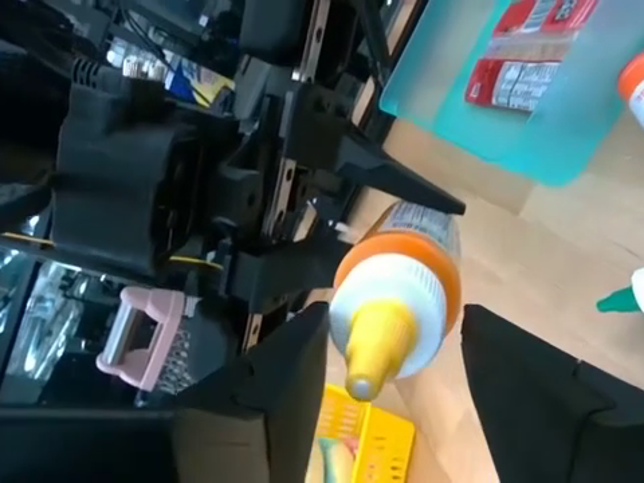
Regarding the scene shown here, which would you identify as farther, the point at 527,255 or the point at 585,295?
the point at 527,255

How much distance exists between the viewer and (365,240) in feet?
0.413

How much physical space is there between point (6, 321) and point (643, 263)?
3929 millimetres

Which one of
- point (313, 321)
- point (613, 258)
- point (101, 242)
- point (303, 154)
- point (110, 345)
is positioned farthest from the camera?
point (110, 345)

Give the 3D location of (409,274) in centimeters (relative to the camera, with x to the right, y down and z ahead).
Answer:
(2.2, 0.8, 10.5)

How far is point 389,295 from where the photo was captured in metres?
0.102

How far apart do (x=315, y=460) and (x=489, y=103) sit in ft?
1.121

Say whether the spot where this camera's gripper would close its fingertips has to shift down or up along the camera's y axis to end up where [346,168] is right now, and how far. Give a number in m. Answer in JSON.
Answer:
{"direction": "up", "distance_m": 0.050}

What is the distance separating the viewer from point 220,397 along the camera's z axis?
61 millimetres

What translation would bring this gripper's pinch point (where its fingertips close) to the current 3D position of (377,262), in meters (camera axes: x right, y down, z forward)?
(-0.004, -0.015, 0.003)

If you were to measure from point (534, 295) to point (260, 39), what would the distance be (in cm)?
24.0

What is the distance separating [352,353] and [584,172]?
0.273 metres

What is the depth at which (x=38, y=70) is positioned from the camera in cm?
17.2

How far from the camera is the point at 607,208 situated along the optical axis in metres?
0.261

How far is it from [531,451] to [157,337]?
516mm

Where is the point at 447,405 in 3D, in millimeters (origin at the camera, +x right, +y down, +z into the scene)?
(98, 128, 331)

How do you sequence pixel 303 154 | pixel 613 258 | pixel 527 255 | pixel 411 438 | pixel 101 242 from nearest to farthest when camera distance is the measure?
pixel 101 242 → pixel 303 154 → pixel 613 258 → pixel 527 255 → pixel 411 438

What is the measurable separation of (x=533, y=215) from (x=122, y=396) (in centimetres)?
381.9

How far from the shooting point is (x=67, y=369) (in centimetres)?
340.5

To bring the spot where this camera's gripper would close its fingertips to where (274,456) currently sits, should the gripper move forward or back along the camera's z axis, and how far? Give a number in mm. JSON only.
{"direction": "back", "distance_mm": 46}

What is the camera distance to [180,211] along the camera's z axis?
0.550 feet

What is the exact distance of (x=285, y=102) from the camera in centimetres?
18.4

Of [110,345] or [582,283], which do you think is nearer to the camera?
[582,283]

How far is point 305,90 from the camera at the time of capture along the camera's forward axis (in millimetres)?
165

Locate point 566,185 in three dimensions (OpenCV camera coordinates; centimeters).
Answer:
(17.4, -4.0, 29.6)

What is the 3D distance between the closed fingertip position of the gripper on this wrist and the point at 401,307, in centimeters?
1.0

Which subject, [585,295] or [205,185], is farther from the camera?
[585,295]
